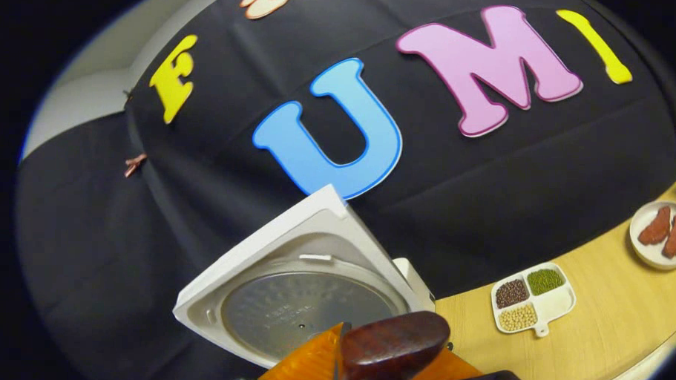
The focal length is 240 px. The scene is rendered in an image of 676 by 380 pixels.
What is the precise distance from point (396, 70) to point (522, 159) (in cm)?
33.8

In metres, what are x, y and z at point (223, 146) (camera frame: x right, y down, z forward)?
(-0.301, -0.135, 0.566)

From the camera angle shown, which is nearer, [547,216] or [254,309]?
[254,309]

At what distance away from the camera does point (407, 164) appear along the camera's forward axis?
48.3cm

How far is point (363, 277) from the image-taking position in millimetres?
163

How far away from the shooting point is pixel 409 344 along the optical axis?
5.5 centimetres

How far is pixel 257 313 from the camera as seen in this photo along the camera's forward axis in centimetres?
17.9

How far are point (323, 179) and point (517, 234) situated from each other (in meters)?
0.483

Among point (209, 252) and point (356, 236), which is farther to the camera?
point (209, 252)

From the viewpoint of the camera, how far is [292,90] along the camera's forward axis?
0.505m

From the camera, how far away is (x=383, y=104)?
0.462 meters

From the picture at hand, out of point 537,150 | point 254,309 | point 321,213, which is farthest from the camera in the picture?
point 537,150

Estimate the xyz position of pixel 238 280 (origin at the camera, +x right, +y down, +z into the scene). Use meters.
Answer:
(-0.082, 0.078, 0.165)

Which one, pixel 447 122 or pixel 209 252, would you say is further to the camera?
pixel 209 252

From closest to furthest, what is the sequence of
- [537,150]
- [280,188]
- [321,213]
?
1. [321,213]
2. [537,150]
3. [280,188]

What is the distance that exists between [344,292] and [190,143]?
0.669 m

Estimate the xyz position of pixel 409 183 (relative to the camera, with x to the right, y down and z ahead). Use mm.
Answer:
(152, -17, 493)

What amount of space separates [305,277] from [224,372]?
0.955 meters

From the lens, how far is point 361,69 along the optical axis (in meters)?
0.451

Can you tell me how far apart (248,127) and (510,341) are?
75.3 cm

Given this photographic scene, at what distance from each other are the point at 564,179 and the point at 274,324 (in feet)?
2.040

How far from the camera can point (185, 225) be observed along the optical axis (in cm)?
58.3

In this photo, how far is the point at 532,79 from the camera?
1.076 feet
